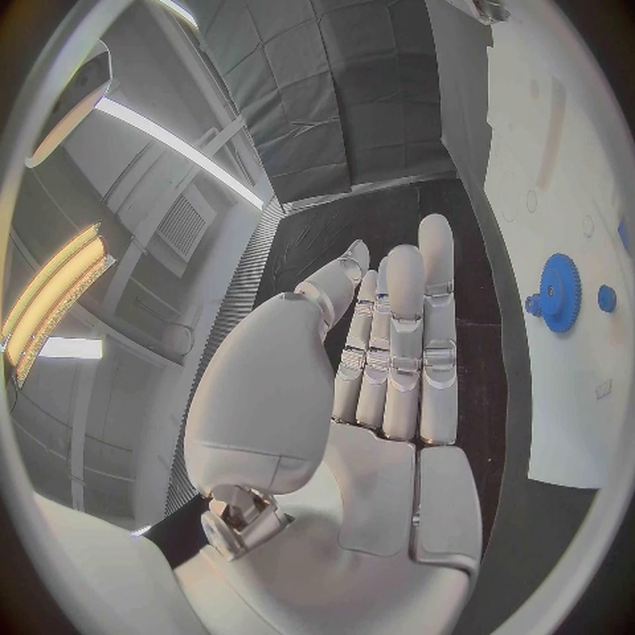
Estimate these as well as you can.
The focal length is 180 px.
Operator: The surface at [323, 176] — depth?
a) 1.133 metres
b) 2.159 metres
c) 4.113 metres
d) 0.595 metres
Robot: a) 1.133 metres
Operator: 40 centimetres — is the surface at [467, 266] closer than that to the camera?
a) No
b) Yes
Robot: a) No
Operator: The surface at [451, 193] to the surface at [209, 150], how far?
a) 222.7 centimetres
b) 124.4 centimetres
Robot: a) 222.7 centimetres
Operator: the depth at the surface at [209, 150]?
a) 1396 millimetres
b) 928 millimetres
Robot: a) 1396 millimetres
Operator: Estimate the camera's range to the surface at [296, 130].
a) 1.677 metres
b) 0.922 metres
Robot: b) 0.922 metres
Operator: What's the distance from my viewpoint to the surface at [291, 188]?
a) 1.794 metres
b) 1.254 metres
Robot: b) 1.254 metres
